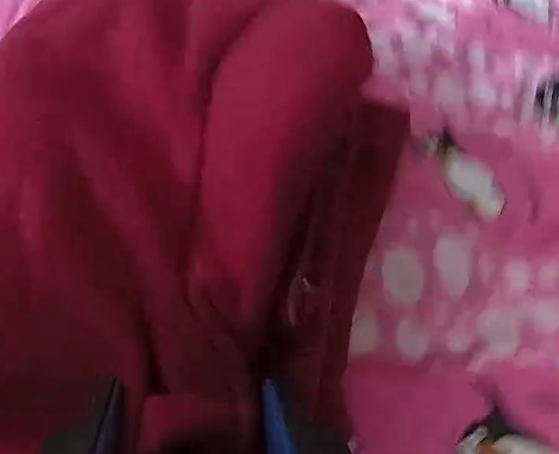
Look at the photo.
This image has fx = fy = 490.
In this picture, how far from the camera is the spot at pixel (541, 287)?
Around 0.183 metres.
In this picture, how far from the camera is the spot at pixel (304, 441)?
Around 0.088 metres.
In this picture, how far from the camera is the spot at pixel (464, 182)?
Around 0.206 metres.
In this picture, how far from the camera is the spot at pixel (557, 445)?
Around 0.133 metres.
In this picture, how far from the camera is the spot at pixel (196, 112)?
Around 0.150 metres.
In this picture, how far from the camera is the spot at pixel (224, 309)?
Around 0.122 metres.
